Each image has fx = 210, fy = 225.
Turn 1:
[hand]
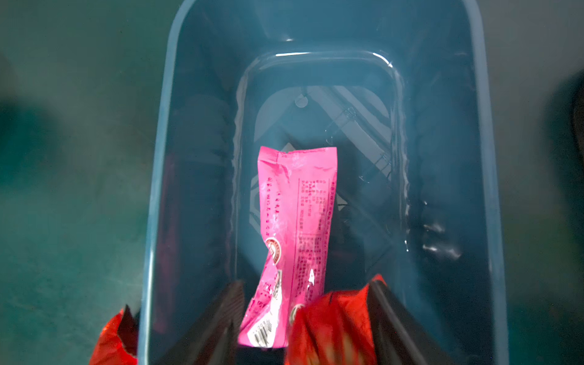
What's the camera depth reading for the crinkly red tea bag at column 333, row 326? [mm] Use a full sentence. The distance from the camera to the crinkly red tea bag at column 333, row 326 is 104 millimeters.
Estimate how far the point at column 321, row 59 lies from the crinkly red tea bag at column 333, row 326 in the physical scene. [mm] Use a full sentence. The distance of the crinkly red tea bag at column 333, row 326 from the point at column 321, row 59 is about 183 millimeters.
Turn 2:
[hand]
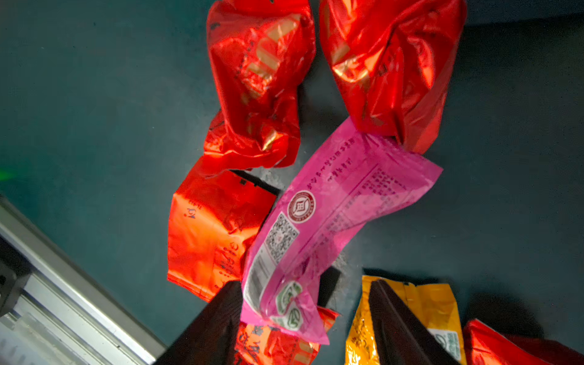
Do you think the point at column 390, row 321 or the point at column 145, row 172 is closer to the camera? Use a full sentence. Depth-wise, of the point at column 390, row 321 and the point at column 145, row 172, the nearer is the point at column 390, row 321.
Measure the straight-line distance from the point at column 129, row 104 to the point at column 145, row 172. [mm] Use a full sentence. A straight line from the point at column 129, row 104 to the point at column 145, row 172 would be 44 millimeters long.
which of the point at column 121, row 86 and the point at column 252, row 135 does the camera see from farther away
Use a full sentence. When the point at column 121, row 86 and the point at column 252, row 135 are compared by camera distance, the farther is the point at column 121, row 86.
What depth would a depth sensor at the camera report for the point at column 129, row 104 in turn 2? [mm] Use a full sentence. The point at column 129, row 104 in turn 2 lies at roughly 143 millimeters from the camera.
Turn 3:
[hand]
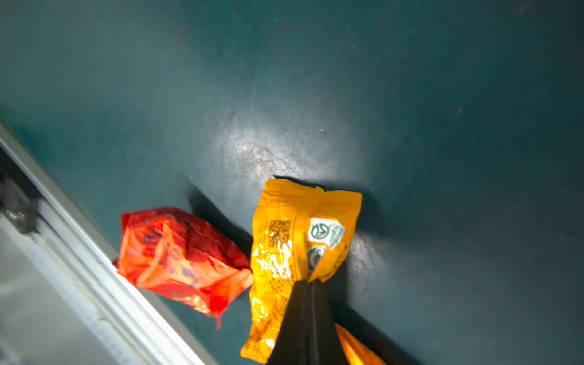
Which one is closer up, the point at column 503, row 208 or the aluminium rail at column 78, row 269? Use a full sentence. From the camera's viewpoint, the closer of the point at column 503, row 208 and the aluminium rail at column 78, row 269 is the point at column 503, row 208.
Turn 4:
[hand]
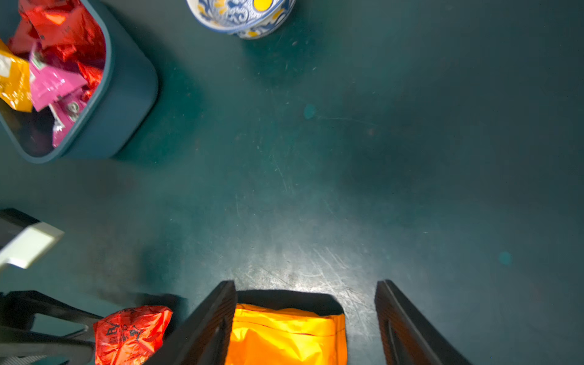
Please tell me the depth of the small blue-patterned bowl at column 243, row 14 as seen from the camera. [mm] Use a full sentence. The depth of the small blue-patterned bowl at column 243, row 14 is 227 millimeters.
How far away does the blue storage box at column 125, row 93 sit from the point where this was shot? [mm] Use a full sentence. Relative to the camera, the blue storage box at column 125, row 93 sits at a depth of 230 millimeters.
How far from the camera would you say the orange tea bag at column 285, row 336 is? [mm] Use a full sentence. The distance between the lens and the orange tea bag at column 285, row 336 is 191 millimeters.
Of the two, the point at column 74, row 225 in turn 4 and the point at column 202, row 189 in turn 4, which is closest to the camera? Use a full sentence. Comparing how far the point at column 74, row 225 in turn 4 and the point at column 202, row 189 in turn 4 are from the camera, the nearer is the point at column 202, row 189 in turn 4.
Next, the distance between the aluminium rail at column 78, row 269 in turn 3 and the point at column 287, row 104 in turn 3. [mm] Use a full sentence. Between the aluminium rail at column 78, row 269 in turn 3 and the point at column 287, row 104 in turn 3, the distance is 293 millimeters.
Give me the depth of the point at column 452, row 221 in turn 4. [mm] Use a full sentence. The point at column 452, row 221 in turn 4 appears at a camera distance of 185 millimeters.
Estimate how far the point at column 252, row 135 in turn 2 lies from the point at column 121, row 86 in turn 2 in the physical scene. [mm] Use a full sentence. Between the point at column 121, row 86 in turn 2 and the point at column 252, row 135 in turn 2, the distance is 116 millimeters.
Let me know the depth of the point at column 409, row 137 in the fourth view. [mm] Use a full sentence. The depth of the point at column 409, row 137 in the fourth view is 197 millimeters.
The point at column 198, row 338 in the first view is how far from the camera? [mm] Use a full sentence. The point at column 198, row 338 in the first view is at a depth of 62 millimeters.
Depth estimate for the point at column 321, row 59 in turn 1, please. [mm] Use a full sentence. The picture puts the point at column 321, row 59 in turn 1 at a depth of 178 millimeters.
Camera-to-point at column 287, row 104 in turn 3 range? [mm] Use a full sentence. Looking through the camera, the point at column 287, row 104 in turn 3 is about 115 millimeters away.
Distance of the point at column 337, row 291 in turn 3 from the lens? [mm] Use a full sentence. Looking through the camera, the point at column 337, row 291 in turn 3 is about 131 millimeters away.
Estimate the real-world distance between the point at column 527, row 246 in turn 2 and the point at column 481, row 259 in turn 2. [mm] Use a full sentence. The vector from the point at column 527, row 246 in turn 2 to the point at column 481, row 259 in turn 2 has a length of 26 millimeters.
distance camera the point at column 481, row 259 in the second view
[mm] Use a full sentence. The picture puts the point at column 481, row 259 in the second view at a depth of 131 millimeters.
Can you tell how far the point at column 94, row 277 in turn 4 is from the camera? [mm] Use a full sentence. The camera sees the point at column 94, row 277 in turn 4 at a depth of 286 millimeters.
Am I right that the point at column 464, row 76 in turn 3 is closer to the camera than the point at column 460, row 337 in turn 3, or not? yes
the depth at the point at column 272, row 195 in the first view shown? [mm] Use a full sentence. The distance between the lens and the point at column 272, row 195 in the first view shown is 127 millimeters.
